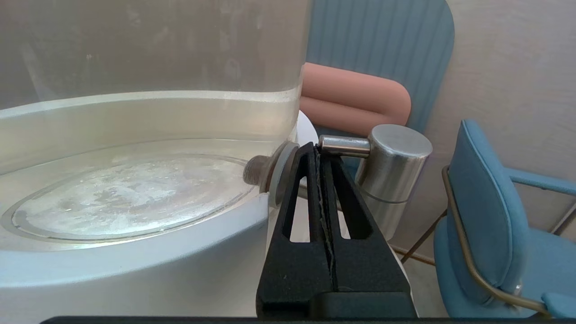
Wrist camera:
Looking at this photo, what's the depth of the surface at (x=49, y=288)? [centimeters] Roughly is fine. It's about 10 cm away.
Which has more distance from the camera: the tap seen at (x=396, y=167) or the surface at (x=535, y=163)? The surface at (x=535, y=163) is the farther one.
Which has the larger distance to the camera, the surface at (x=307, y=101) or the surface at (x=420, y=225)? That would be the surface at (x=420, y=225).
